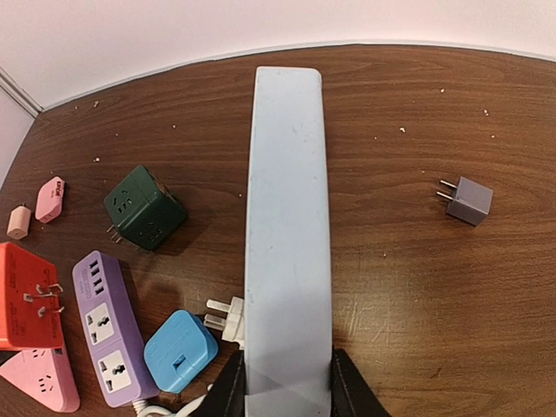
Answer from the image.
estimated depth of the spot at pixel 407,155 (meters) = 0.272
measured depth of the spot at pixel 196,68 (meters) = 0.414
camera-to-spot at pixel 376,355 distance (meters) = 0.202
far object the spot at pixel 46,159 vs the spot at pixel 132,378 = spot at pixel 46,159
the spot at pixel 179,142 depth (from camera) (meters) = 0.346
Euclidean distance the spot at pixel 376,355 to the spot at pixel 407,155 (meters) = 0.188
